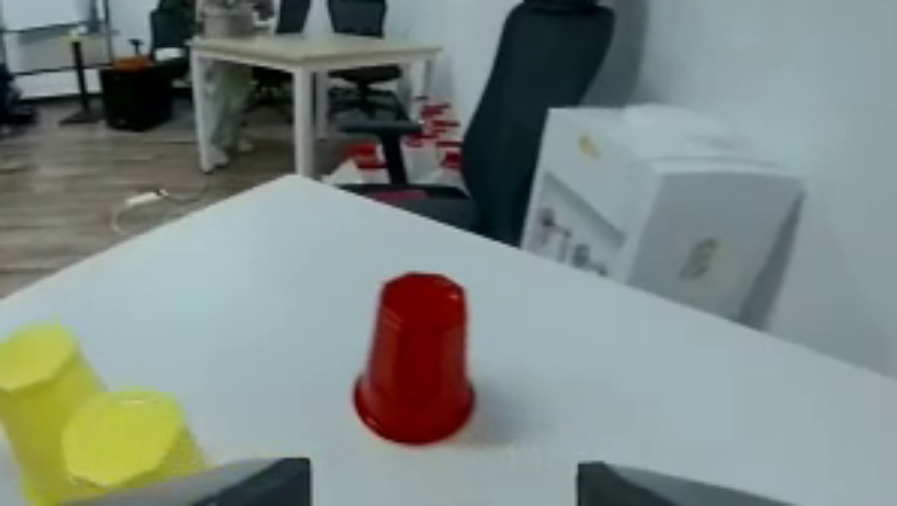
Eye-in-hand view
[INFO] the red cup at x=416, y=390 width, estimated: 5.0 cm
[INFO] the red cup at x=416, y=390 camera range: 22.8 cm
